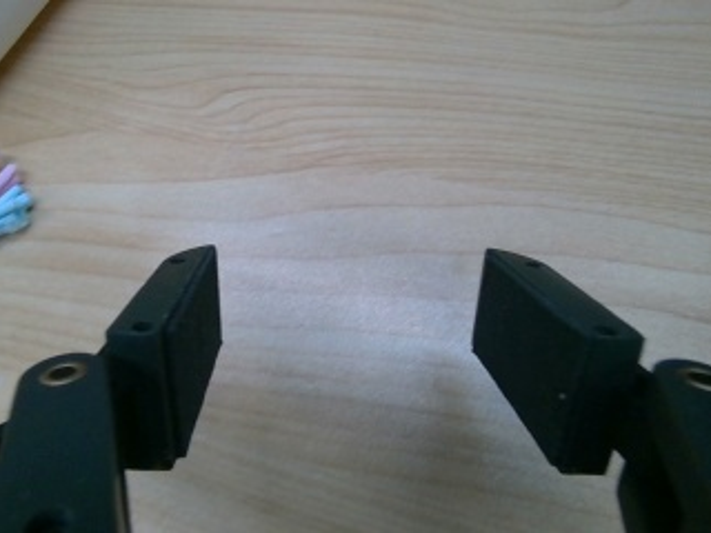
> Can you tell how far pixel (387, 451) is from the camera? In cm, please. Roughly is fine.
It's roughly 11 centimeters from the lens.
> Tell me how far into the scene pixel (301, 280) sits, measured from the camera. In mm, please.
Around 133 millimeters.
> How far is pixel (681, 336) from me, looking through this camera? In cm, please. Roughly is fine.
13 centimeters, roughly.
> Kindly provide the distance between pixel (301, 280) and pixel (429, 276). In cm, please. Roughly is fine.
I'd say 4 centimeters.
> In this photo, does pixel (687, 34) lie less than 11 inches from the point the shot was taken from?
Yes.
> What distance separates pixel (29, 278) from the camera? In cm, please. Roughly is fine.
I'd estimate 13 centimeters.
